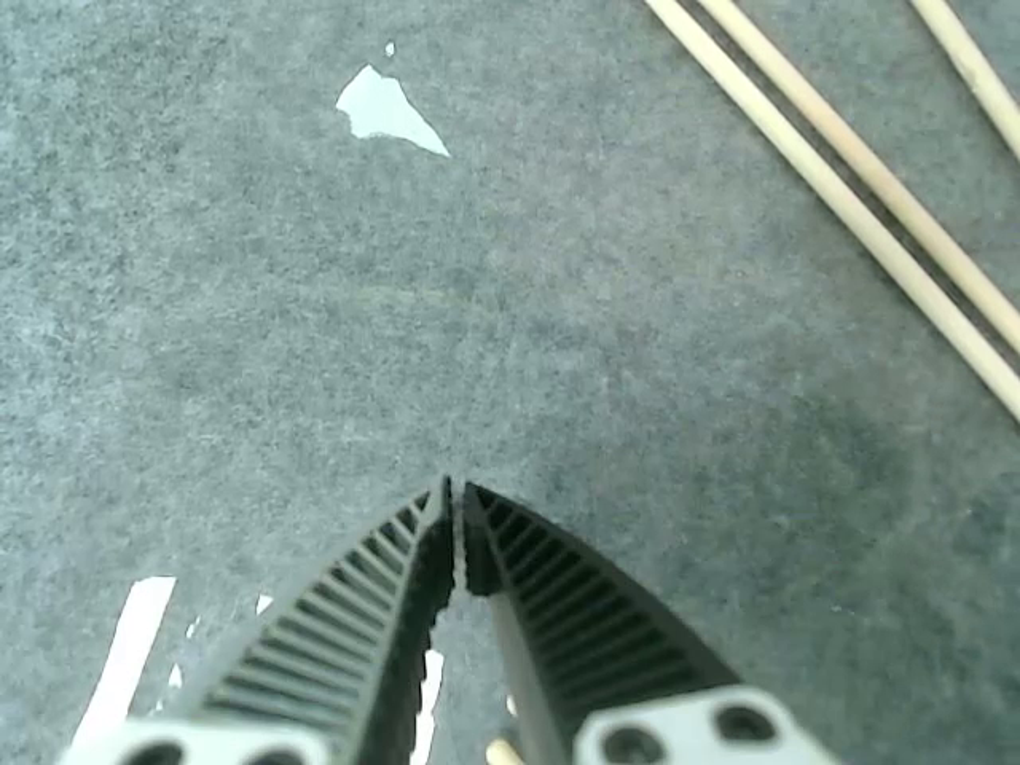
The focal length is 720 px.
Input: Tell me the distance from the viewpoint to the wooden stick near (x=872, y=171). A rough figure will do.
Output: It's roughly 180 millimeters from the lens.
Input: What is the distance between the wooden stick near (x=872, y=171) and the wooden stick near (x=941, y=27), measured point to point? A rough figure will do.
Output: Close to 47 millimeters.
